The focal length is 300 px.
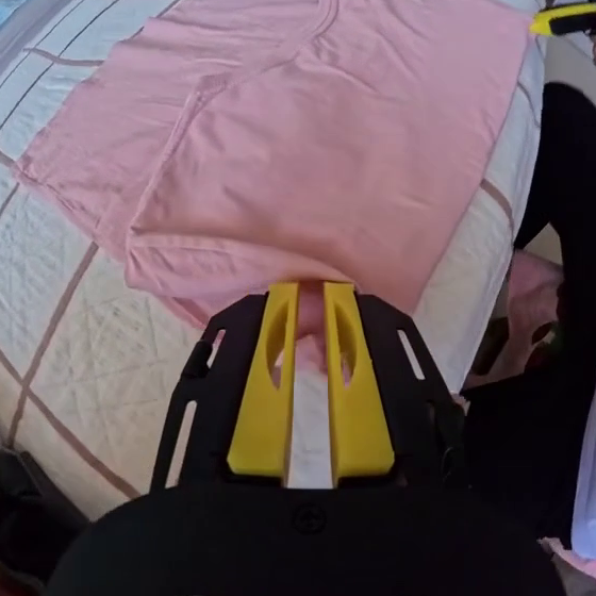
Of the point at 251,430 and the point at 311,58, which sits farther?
the point at 311,58

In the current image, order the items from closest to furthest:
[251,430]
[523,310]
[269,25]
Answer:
[251,430] → [269,25] → [523,310]

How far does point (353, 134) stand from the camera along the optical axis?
0.226 meters

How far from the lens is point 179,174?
230mm

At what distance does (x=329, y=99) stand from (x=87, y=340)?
30.2 centimetres

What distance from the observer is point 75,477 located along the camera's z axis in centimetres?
20.1

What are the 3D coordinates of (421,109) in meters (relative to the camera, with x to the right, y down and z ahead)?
(0.117, -0.176, 0.232)

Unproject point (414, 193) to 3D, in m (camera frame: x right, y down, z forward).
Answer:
(0.095, -0.084, 0.223)

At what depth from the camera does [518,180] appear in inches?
10.03

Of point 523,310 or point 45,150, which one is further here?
point 523,310

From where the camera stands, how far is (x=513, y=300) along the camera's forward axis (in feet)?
1.682

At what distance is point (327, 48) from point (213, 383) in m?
0.333

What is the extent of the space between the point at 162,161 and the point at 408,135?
22.1cm

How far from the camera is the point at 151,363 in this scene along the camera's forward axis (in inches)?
8.44

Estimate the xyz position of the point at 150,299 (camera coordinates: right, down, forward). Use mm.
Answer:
(-118, 2, 223)

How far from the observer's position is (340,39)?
247mm

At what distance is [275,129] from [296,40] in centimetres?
14.2

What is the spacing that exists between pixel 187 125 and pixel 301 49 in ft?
0.479

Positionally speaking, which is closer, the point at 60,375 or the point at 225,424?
the point at 225,424

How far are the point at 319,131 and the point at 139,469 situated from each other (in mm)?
316

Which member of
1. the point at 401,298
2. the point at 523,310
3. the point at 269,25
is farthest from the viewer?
the point at 523,310

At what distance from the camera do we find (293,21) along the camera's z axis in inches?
10.49

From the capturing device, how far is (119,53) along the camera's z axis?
11.37 inches
